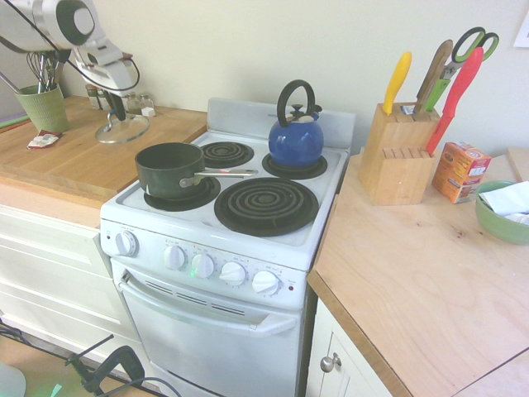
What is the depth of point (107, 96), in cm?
86.5
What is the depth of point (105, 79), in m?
0.797
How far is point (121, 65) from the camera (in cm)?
76.6
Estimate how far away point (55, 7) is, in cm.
62.0
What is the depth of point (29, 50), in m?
0.679
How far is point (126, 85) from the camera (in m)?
0.786
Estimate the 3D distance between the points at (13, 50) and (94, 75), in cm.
17.7
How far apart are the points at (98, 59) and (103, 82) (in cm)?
8.9
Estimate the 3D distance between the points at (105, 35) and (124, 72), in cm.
9.7
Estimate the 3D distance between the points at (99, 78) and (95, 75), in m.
0.018
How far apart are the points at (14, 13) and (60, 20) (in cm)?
9.1
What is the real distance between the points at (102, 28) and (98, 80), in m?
0.126
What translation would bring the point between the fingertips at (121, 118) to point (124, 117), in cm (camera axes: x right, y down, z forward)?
1.0, -0.3, -0.6
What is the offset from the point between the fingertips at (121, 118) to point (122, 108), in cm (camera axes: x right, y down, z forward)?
1.3, -2.2, -2.4
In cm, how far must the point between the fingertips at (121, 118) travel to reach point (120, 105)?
4.6
